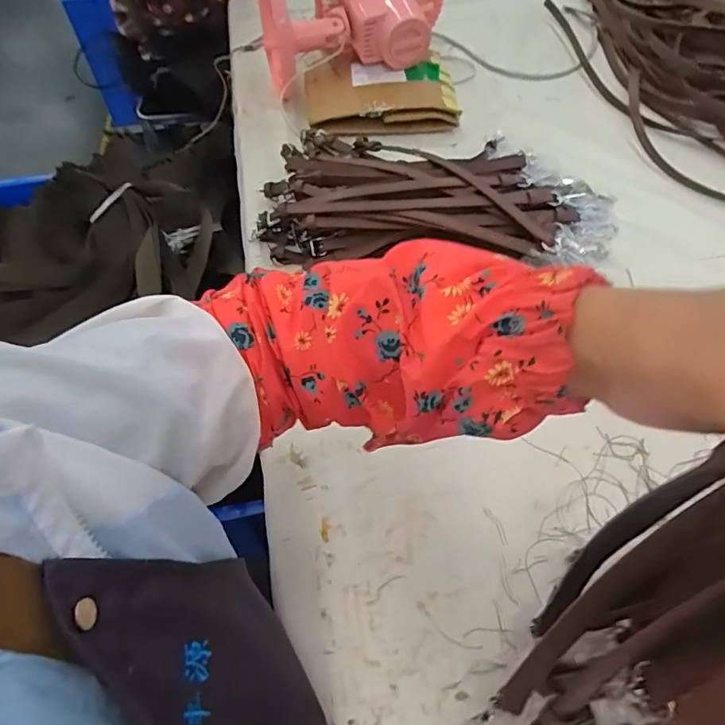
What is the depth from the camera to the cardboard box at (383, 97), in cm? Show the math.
Edge pixels: (304, 96), (455, 91)
Actual size parallel to the image plane ≈ 24.3 cm
Size in the image = √((455 − 304)² + (96 − 91)²) = 151 px
Focal length ≈ 520 px
Distance = focal length × actual size / size in the image = 520 × 24.3 / 151 = 83.7 cm
